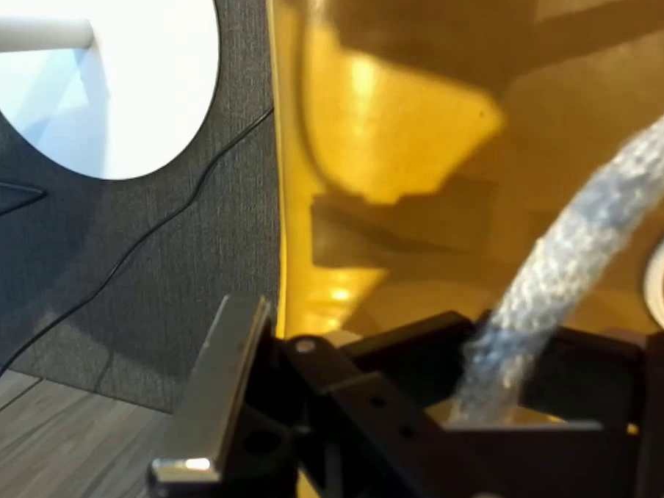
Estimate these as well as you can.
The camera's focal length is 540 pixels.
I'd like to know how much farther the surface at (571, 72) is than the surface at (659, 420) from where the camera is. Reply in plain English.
4.0 inches, approximately.

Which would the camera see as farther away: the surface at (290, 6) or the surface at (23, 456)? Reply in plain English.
the surface at (23, 456)

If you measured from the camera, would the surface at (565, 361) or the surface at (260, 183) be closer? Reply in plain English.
The surface at (565, 361) is nearer the lens.

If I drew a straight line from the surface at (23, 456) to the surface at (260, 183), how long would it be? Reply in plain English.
My estimate is 34.6 inches.

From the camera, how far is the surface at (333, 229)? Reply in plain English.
Estimated at 9.1 inches.

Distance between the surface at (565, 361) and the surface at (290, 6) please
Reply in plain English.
~6.2 inches

